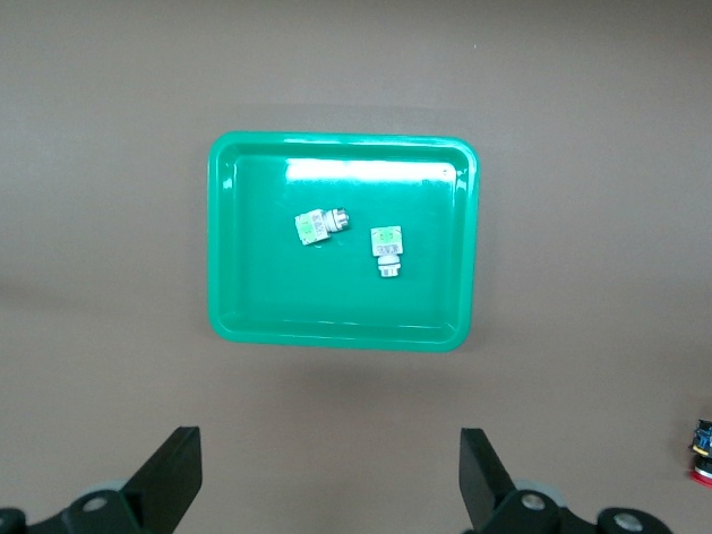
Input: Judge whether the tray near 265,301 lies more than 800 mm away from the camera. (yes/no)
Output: No
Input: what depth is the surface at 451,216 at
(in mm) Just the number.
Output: 560
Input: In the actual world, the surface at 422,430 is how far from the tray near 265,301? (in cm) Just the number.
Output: 27.4
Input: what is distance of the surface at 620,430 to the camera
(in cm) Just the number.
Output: 57.1
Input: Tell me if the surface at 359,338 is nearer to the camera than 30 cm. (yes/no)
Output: No
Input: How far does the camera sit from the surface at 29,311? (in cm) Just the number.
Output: 60.7
